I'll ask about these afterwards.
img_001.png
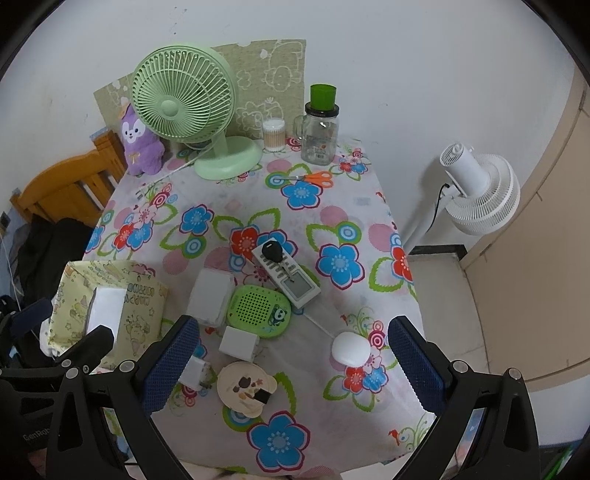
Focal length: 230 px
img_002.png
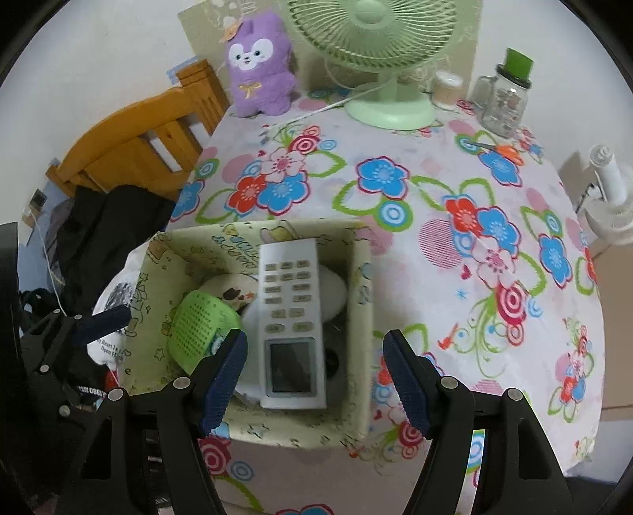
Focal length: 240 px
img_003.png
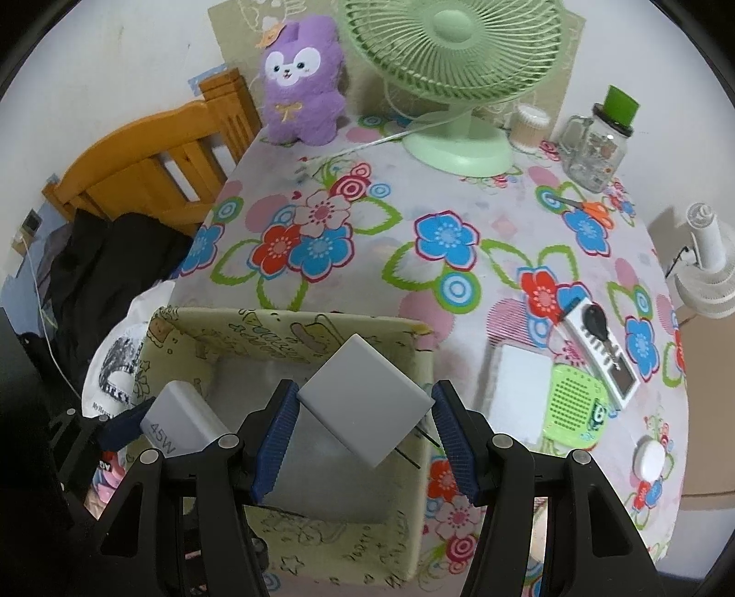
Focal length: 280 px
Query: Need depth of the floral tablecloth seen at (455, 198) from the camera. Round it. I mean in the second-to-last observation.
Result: Roughly 11 inches.
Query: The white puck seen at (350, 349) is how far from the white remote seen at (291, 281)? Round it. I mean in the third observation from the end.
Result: Looks like 5 inches.
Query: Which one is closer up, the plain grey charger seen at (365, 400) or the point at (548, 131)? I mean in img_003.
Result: Should be the plain grey charger seen at (365, 400).
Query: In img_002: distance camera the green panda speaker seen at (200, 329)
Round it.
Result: Roughly 7 inches.
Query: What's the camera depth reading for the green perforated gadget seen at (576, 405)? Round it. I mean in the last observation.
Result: About 8 inches from the camera.
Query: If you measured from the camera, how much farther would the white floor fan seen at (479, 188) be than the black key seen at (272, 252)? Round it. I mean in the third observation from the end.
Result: Looks like 5 inches.
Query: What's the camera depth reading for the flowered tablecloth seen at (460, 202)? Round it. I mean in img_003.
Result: 12 inches from the camera.
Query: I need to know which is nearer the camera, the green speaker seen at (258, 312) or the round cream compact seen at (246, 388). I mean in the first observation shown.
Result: That would be the round cream compact.
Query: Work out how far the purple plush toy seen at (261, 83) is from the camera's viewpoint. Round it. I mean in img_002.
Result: That's 13 inches.
